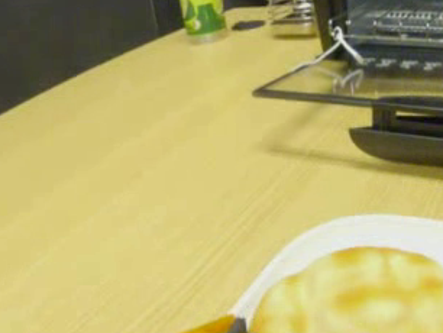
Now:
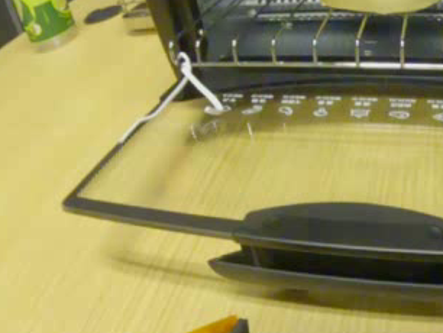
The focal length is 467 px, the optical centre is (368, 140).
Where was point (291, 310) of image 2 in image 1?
[397, 174]
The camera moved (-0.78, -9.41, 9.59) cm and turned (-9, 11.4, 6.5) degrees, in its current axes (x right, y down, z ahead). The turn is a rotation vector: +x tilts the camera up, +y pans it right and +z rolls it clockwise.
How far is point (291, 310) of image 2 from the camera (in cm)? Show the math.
In image 1: (397, 174)
Lens distortion: too large to triangulate
Depth ~ 17.1 cm
